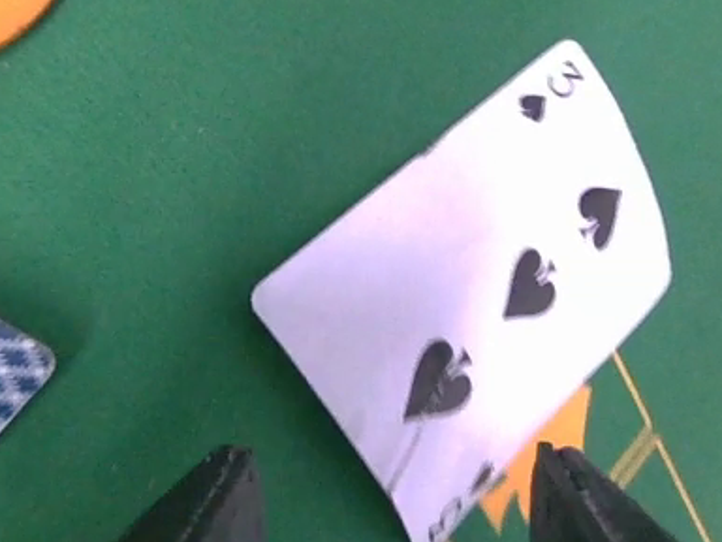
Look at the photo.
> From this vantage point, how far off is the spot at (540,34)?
5.5 in
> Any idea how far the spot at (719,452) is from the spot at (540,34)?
4.4 in
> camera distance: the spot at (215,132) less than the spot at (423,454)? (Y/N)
Y
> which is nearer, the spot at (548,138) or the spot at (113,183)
the spot at (113,183)
